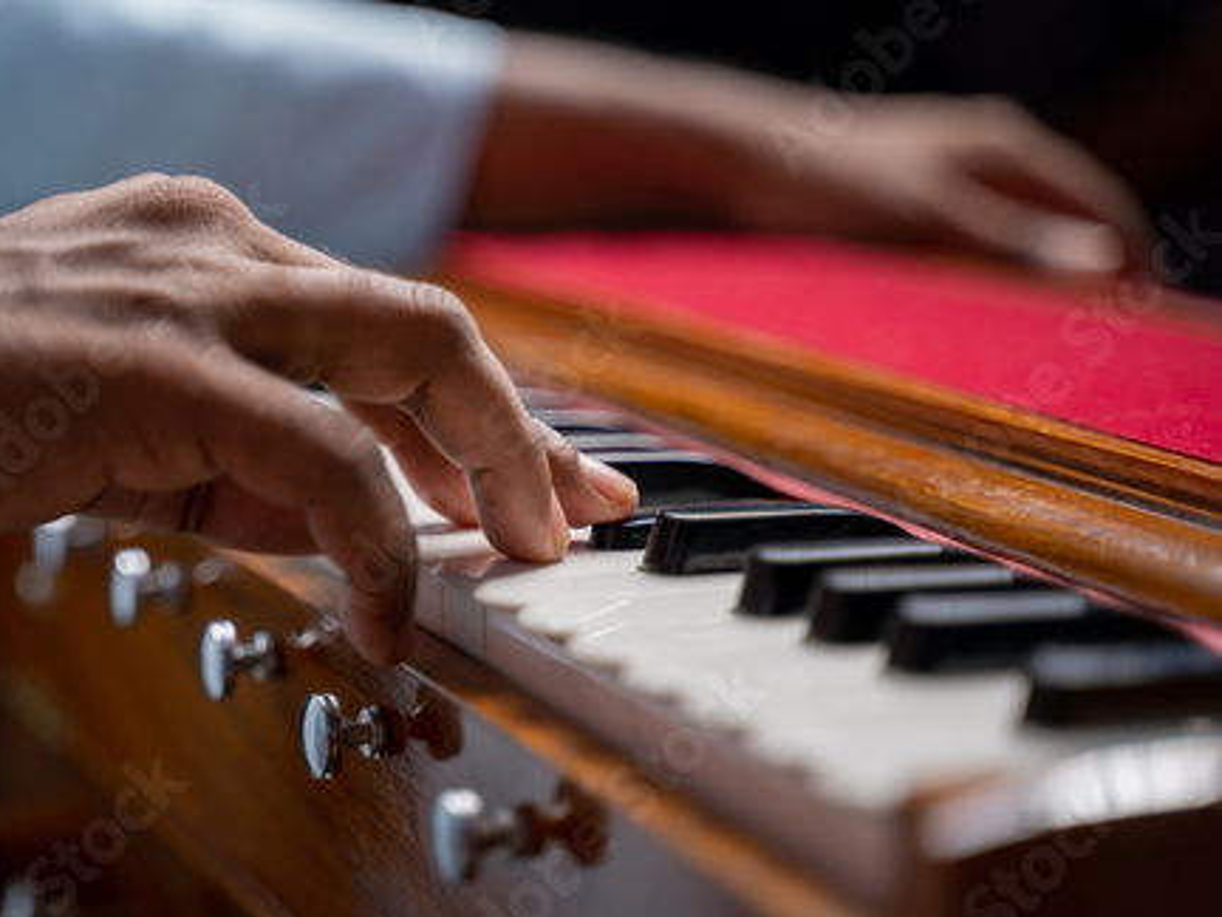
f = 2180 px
The scene depth at the black key at <997, 626> is 0.485m.
